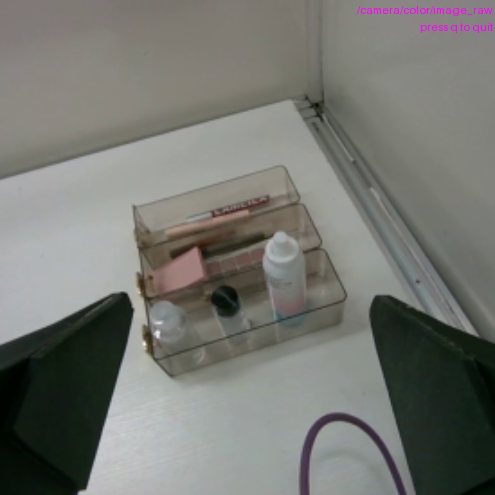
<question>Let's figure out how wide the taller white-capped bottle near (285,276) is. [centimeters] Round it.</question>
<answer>approximately 4 cm</answer>
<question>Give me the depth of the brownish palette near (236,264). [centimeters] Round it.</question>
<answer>approximately 54 cm</answer>
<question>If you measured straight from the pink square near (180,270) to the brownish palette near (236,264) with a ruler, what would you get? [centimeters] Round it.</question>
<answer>approximately 7 cm</answer>
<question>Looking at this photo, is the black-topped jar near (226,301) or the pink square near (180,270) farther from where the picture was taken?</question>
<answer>the pink square</answer>
